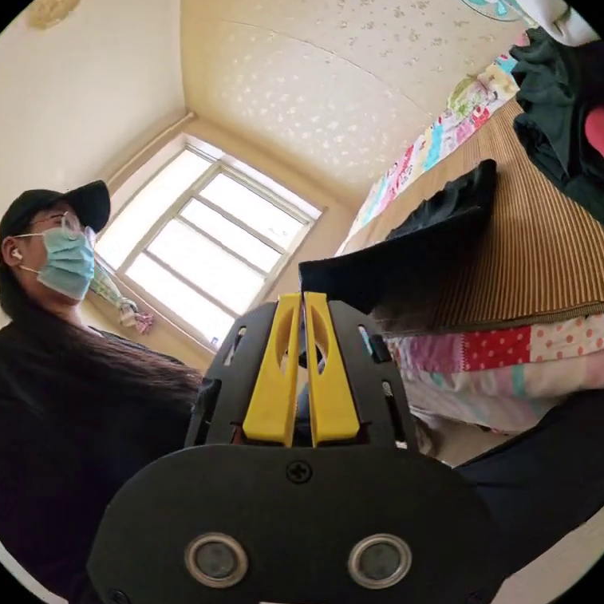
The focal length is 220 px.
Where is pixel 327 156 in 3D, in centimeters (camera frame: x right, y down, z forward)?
(26.9, -150.9, 204.4)

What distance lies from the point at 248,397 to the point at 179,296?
2337mm

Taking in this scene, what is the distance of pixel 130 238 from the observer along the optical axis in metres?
2.07

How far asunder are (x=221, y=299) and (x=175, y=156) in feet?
7.26

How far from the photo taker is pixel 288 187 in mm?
2363

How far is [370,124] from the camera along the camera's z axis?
59.61 inches

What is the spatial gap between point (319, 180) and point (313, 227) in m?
0.61

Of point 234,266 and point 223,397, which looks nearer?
point 223,397

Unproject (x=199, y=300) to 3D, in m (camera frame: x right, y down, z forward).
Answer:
(-1.026, -0.015, 2.097)

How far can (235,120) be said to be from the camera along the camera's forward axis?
210.8cm

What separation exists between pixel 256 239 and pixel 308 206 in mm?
702

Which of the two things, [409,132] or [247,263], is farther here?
[247,263]

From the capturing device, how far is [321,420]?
62 mm

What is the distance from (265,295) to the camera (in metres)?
2.16

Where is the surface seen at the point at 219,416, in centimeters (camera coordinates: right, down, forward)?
(-2.5, 3.5, 6.2)

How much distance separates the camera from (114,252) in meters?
1.98

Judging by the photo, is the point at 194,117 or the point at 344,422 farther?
the point at 194,117

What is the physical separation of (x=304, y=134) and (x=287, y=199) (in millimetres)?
782

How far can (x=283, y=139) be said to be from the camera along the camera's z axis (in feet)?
6.87

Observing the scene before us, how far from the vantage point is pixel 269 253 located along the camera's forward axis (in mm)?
2394

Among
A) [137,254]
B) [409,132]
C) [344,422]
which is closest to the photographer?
[344,422]

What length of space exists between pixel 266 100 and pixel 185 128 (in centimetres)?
132.6

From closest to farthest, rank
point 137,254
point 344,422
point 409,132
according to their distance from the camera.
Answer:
point 344,422
point 409,132
point 137,254
